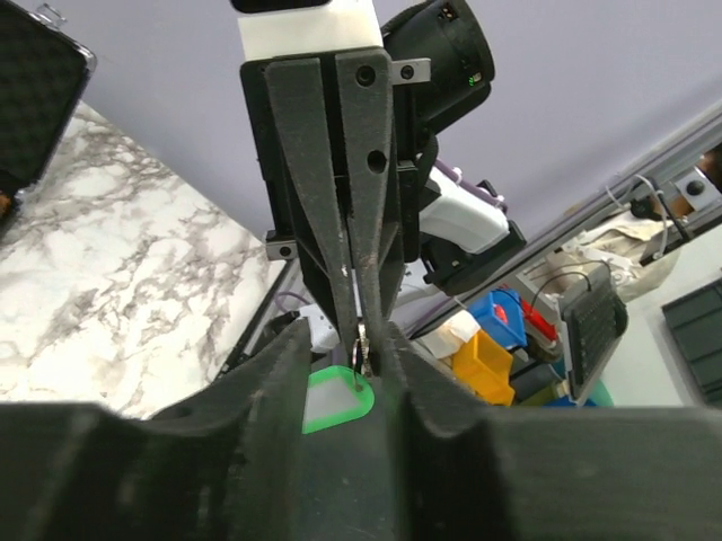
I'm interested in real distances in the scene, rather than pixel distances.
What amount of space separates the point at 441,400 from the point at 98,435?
5.6 centimetres

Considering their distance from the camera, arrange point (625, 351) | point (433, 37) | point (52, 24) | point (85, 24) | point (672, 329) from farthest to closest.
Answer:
point (625, 351) → point (672, 329) → point (85, 24) → point (52, 24) → point (433, 37)

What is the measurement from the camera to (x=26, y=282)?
562mm

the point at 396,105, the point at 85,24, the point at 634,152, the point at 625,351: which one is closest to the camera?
the point at 396,105

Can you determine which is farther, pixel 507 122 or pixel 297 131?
pixel 507 122

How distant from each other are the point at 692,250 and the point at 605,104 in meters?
2.545

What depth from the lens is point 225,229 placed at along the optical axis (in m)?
0.842

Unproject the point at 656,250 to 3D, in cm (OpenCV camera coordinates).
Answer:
(38.1, -3.3, 57.1)

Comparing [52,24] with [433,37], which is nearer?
[433,37]

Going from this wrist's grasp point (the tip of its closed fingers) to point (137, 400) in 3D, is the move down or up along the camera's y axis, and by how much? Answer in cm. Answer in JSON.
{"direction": "down", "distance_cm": 14.4}

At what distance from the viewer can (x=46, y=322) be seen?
1.807ft

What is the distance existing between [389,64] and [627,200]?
660mm

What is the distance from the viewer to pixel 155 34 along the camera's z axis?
0.730 metres

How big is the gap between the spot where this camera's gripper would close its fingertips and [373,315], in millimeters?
15

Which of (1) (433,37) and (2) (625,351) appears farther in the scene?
(2) (625,351)

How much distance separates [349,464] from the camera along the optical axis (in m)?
0.733

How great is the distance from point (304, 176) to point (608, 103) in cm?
64.4

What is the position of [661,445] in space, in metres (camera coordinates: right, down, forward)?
(0.021, 0.012, 0.031)

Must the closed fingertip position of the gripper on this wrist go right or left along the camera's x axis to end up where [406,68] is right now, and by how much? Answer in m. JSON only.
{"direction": "right", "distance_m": 0.025}

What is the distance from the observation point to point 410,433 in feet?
0.235

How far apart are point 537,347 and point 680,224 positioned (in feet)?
4.270

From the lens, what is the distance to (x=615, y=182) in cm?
69.4

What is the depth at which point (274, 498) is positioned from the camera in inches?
3.81

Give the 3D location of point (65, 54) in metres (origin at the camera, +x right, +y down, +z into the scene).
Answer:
(-0.362, -0.269, 0.530)

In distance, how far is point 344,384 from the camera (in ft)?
0.506

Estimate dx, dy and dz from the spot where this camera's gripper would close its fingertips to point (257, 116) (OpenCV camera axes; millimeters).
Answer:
(-38, -85, 35)

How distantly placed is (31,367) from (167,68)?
1.751ft
